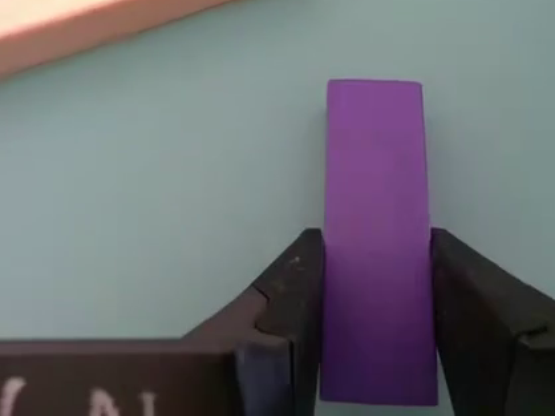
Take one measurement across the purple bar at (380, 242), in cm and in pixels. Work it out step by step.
Actual span ≈ 2.2 cm
Edges: (325, 242), (428, 242)
Span in pixels = 428 − 325 = 103 px
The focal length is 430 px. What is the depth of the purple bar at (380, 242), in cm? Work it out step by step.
Depth = focal length × actual span / span in pixels = 430 × 2.2 / 103 = 9.2 cm
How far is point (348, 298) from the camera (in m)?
0.090
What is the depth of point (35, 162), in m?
0.114
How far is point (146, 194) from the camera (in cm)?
11.3
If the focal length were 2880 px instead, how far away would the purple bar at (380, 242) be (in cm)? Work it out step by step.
Depth = focal length × actual span / span in pixels = 2880 × 2.2 / 103 = 61.5 cm
